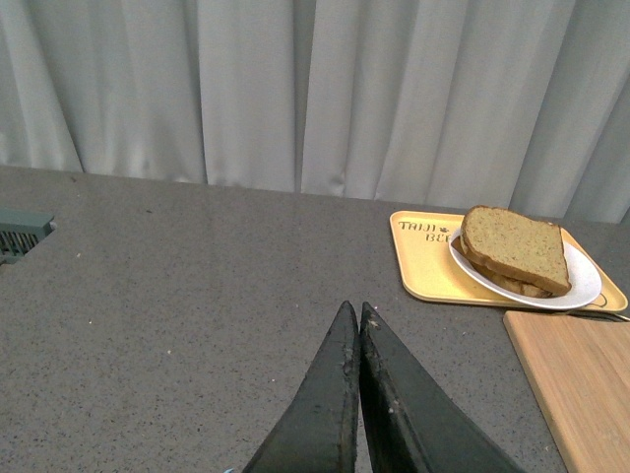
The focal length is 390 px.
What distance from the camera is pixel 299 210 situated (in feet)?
2.331

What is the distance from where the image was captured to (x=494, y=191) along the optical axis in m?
0.731

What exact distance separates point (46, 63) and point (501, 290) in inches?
32.09

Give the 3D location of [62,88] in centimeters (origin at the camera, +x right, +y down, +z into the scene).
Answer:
(-45.7, -27.9, 70.6)

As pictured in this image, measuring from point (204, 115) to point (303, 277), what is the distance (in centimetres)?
36.2

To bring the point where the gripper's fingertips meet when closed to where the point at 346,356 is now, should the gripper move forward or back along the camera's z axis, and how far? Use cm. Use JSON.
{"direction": "back", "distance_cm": 2.6}

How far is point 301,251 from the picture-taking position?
0.602 meters

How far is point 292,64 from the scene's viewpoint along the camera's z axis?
637 mm

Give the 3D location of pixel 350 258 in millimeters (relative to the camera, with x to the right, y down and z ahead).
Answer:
(55, 25, 595)

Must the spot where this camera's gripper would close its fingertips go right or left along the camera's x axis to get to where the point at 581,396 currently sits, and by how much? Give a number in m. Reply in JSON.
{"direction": "right", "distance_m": 0.260}

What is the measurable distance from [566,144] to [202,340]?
2.210 ft

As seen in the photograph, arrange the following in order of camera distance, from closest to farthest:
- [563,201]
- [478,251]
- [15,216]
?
[478,251] < [15,216] < [563,201]

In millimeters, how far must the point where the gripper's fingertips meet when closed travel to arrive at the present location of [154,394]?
350

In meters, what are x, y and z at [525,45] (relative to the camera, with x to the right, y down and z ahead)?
(0.319, -0.298, 0.590)

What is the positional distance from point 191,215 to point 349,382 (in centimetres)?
64.5

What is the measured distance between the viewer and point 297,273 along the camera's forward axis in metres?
0.557

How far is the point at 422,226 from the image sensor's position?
2.255ft

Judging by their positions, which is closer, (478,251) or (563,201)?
(478,251)

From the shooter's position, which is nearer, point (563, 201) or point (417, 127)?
point (417, 127)

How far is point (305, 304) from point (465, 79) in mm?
443

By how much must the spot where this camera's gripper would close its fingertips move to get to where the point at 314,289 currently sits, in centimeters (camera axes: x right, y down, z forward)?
(-1.0, 4.4, 42.8)

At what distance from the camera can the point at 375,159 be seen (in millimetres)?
721

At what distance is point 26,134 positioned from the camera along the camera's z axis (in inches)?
29.50

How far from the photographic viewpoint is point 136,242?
597 mm

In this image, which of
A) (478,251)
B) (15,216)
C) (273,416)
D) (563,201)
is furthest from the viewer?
(563,201)

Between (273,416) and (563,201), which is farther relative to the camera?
(563,201)

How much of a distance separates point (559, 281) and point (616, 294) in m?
0.126
